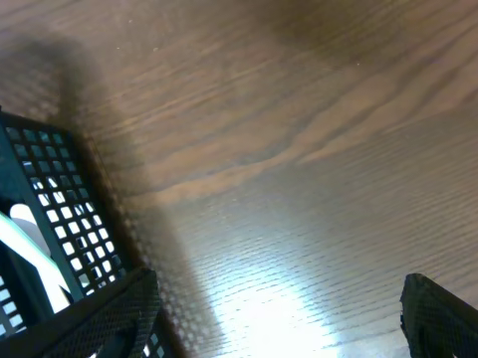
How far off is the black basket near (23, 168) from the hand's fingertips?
Around 0.196 metres.
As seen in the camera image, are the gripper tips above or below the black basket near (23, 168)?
Below.
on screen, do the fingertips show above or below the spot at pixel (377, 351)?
Above.
